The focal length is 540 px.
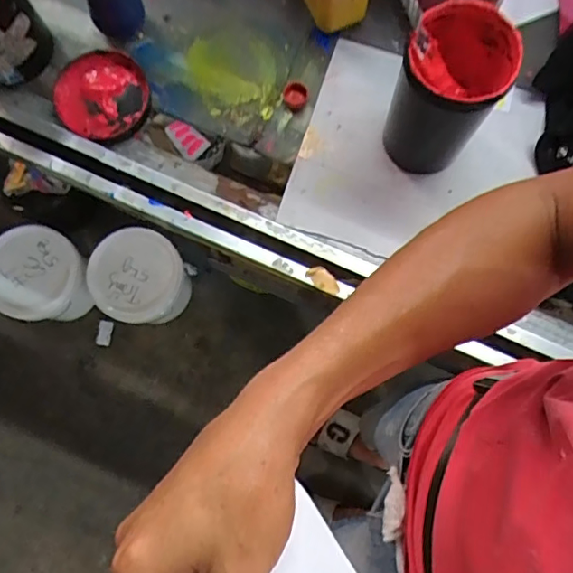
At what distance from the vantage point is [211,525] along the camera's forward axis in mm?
231

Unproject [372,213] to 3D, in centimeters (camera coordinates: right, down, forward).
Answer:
(9.7, -8.2, 60.6)

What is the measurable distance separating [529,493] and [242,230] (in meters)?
0.37

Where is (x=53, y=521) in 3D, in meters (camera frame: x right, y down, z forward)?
(-0.553, 0.559, 1.278)

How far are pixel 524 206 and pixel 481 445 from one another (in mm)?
179

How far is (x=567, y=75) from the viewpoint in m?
0.60

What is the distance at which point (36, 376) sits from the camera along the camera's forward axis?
4.330 ft

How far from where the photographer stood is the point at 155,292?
3.912ft

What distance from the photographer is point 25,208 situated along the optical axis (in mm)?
1178

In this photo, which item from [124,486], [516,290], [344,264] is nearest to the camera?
[516,290]

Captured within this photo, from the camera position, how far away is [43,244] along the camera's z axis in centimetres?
115.7

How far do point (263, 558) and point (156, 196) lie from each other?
0.44 m

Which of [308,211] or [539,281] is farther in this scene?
[308,211]

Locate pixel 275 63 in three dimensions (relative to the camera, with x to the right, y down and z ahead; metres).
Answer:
(-0.013, -0.261, 0.630)

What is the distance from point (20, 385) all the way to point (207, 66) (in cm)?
101.0

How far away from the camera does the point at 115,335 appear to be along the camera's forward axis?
1336 millimetres

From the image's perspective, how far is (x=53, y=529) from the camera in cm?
127.3

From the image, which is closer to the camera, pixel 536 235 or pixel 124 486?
pixel 536 235

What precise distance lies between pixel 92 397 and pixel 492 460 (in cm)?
113.8

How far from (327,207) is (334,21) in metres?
0.23

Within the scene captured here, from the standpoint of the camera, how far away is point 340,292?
1.887ft

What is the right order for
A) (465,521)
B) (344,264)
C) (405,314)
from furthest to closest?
(344,264)
(465,521)
(405,314)

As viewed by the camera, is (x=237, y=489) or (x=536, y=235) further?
(x=536, y=235)
